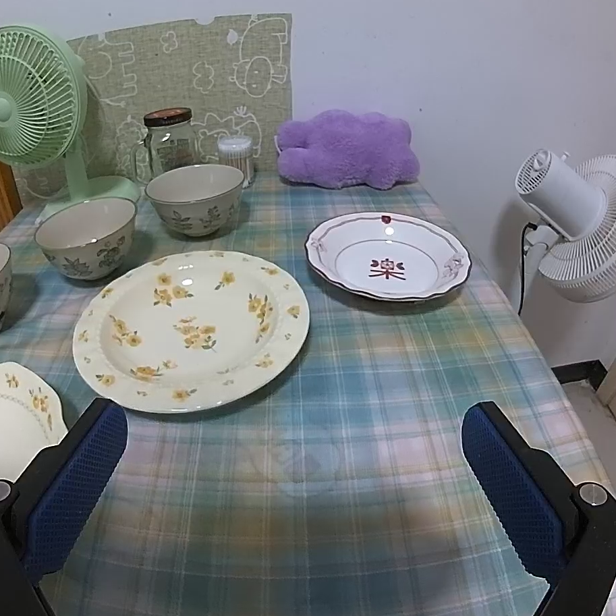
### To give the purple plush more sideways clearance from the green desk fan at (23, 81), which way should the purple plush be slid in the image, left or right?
right

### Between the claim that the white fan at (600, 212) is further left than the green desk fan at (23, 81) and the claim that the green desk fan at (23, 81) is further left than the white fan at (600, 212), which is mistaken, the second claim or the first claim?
the first claim

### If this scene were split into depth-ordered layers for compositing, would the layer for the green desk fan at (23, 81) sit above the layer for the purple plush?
yes

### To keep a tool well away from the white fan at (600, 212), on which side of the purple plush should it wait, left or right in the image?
left

